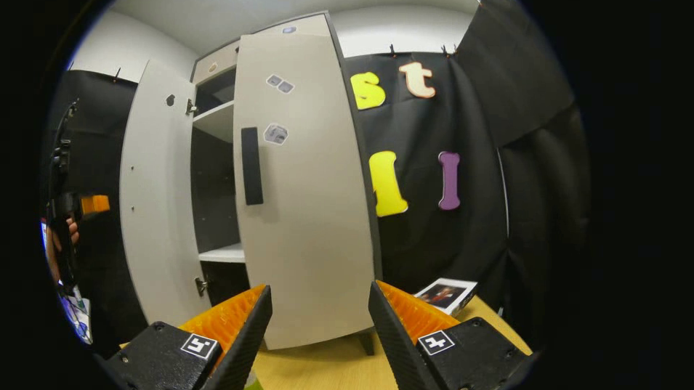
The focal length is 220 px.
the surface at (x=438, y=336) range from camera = 0.069 m
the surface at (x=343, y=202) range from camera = 0.380 m
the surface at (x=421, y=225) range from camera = 0.930 m
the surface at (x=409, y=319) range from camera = 0.096 m
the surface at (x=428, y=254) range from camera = 0.927 m
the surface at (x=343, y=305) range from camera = 0.363 m
